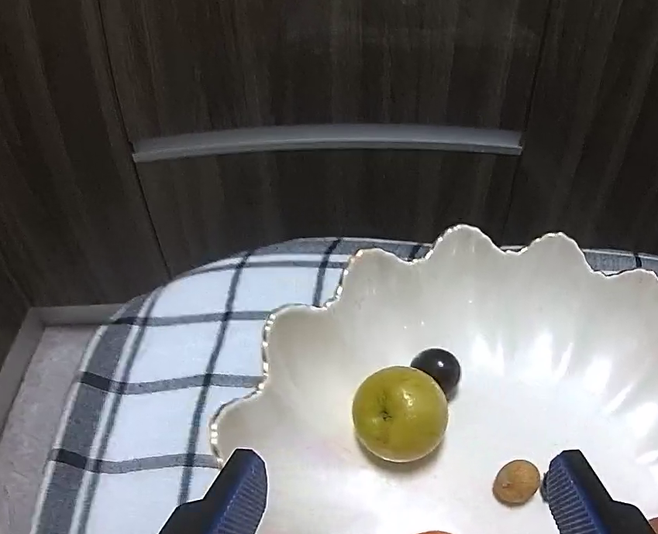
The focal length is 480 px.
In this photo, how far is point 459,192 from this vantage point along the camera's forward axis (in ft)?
2.31

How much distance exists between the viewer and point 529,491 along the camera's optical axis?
7.81 inches

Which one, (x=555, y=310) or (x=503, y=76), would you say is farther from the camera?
(x=503, y=76)

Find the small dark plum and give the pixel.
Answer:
(437, 367)

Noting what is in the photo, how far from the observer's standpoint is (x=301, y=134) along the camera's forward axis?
0.66 metres

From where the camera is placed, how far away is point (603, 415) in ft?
0.79

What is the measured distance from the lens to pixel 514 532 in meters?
0.20

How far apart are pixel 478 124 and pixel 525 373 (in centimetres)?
46.3

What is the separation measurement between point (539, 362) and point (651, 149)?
571 millimetres

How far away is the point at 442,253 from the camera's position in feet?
0.90

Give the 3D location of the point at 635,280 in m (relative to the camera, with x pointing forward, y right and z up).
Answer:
(0.245, 0.183, -0.003)

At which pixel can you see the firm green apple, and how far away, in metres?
(399, 413), 0.209 metres

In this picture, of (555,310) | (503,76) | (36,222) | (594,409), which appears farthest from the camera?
(36,222)

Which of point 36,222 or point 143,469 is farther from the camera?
point 36,222

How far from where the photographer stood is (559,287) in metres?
0.27

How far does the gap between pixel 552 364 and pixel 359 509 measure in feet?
0.48

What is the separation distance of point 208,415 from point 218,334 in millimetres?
62

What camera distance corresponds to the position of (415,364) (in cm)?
25.1

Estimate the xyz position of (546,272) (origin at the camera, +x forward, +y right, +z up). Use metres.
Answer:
(0.269, 0.131, -0.001)
